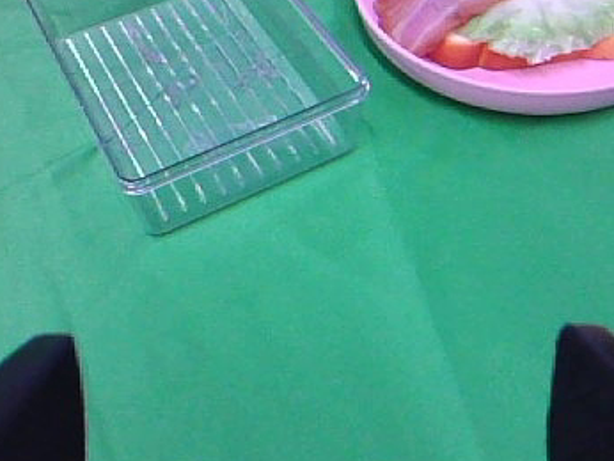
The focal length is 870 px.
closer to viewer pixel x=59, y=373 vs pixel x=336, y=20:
pixel x=59, y=373
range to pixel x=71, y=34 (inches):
21.1
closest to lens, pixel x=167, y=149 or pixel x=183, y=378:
pixel x=183, y=378
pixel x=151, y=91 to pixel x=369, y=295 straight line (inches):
7.3
